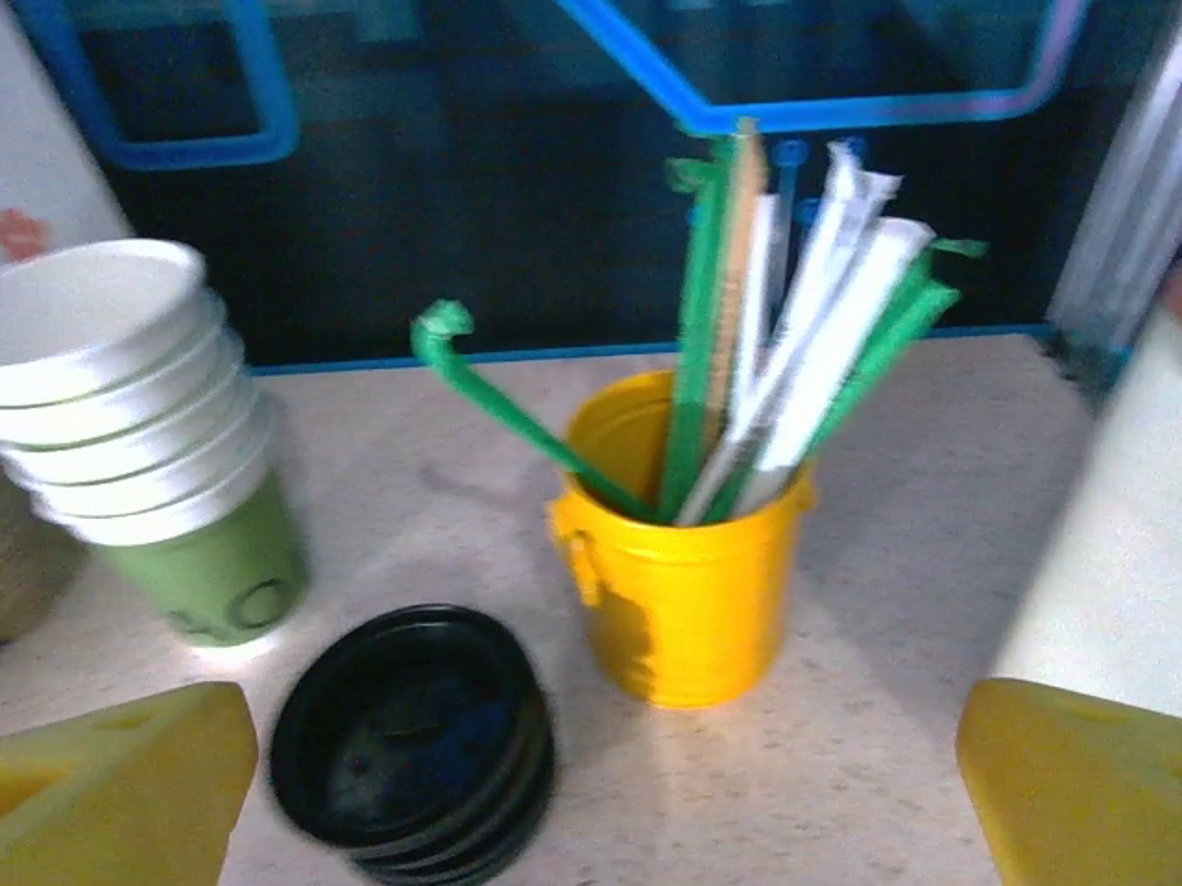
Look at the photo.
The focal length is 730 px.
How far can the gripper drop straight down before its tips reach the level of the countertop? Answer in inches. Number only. 8.0
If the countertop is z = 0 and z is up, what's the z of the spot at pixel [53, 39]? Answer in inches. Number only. 8.6
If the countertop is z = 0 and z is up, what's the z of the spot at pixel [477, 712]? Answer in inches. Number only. 2.3
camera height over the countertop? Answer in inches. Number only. 11.4
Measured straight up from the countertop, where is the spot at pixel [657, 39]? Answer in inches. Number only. 7.8
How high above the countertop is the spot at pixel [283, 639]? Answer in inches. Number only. 0.0
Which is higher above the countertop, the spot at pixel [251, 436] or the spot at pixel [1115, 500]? spot at pixel [1115, 500]
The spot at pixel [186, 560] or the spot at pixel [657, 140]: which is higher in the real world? spot at pixel [657, 140]
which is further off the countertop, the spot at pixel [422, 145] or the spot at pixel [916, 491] spot at pixel [422, 145]
